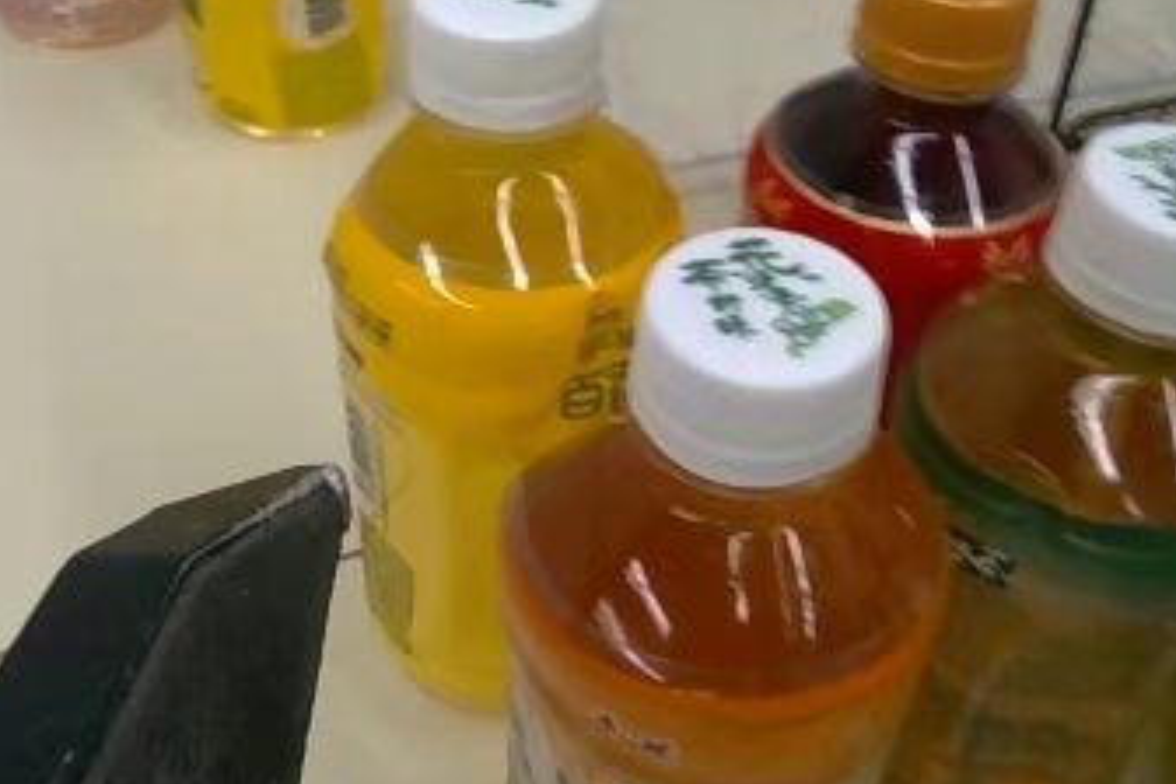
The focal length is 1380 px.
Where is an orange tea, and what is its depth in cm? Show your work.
Location: (715, 656)
Endpoints: (508, 633), (935, 637)
Size in pixels = √((935 - 508)² + (637 - 633)²) = 427 px
True size ≈ 5.7 cm
Distance from the camera = focal length × true size / size in pixels = 1380 × 5.7 / 427 = 18.4 cm
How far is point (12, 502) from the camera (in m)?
0.32
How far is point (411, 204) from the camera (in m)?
0.22
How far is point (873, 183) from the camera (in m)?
0.24
